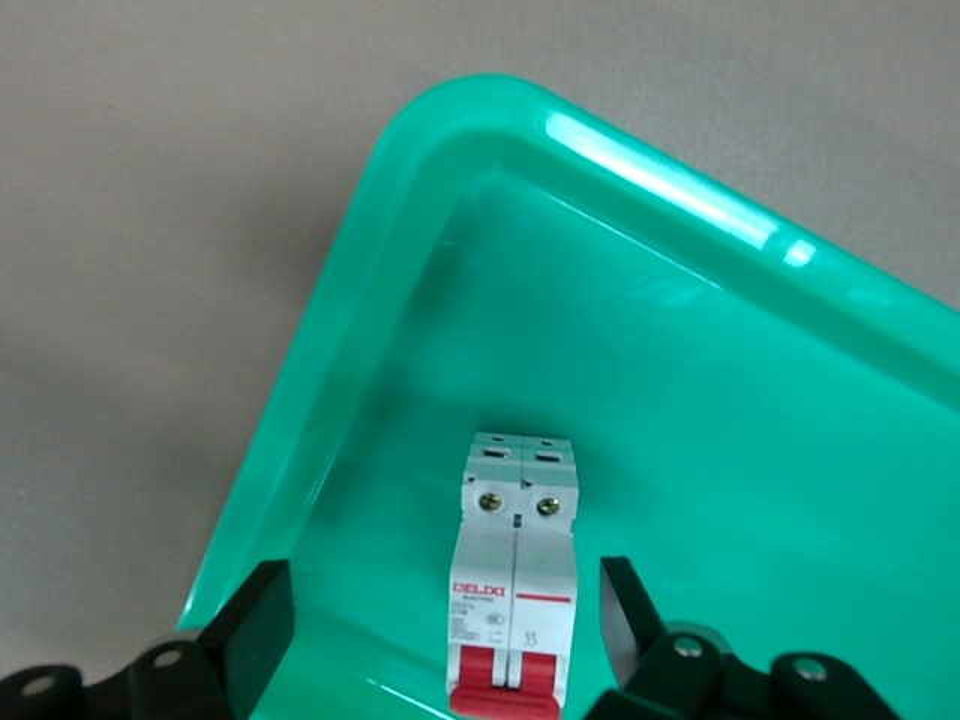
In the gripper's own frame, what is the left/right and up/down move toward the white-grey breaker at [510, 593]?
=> 1.8 cm right, 0.2 cm down
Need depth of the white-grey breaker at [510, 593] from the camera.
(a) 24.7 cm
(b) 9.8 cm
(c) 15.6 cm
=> c
